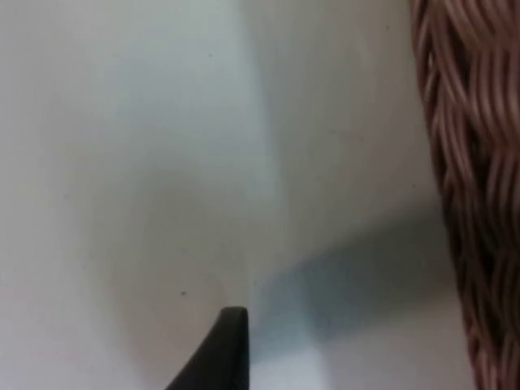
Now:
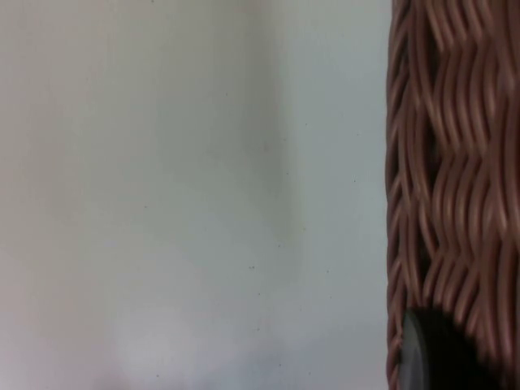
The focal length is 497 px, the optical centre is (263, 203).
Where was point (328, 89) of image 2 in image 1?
out of view
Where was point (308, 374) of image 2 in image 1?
out of view
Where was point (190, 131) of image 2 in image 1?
[290, 74]
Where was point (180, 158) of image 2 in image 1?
[268, 150]
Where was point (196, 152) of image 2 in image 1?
[306, 129]
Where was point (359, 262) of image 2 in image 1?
out of view
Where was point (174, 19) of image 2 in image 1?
out of view
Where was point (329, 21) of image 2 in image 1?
out of view
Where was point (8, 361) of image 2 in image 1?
out of view
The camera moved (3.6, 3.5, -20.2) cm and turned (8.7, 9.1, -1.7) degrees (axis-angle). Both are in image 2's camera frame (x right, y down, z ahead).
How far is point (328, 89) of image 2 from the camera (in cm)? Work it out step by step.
Match in image 1: out of view, so can't triangulate
Estimated depth: about 38.4 cm
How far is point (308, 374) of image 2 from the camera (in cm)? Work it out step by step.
Match in image 1: out of view, so can't triangulate
Estimated depth: about 36.5 cm
